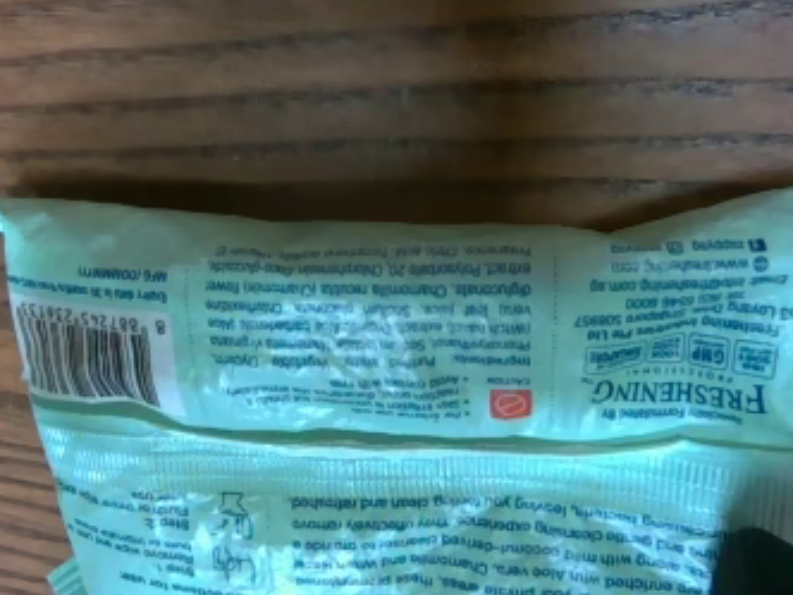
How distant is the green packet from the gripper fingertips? 1.9 centimetres
